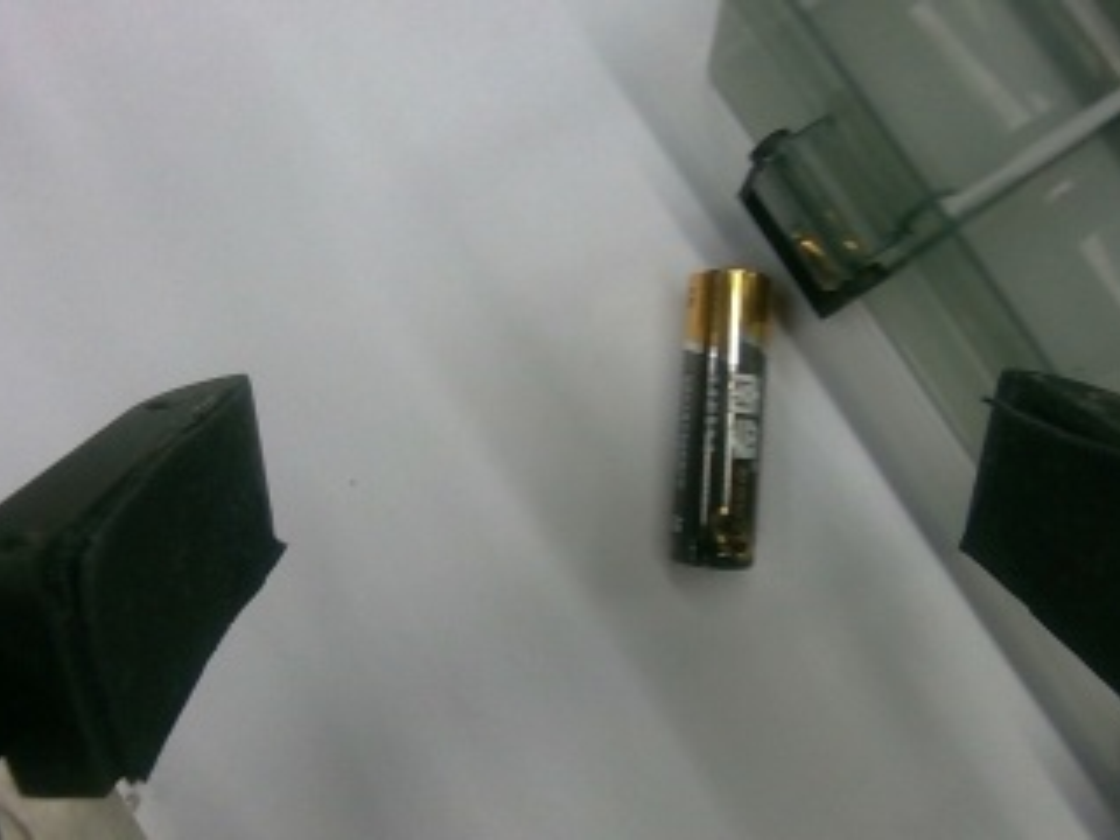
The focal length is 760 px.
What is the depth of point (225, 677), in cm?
14.0
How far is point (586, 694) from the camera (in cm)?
13.5
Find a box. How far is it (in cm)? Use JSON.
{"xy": [1048, 194], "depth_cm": 13.3}
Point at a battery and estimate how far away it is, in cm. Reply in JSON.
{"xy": [722, 418], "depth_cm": 12.3}
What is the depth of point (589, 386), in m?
0.137
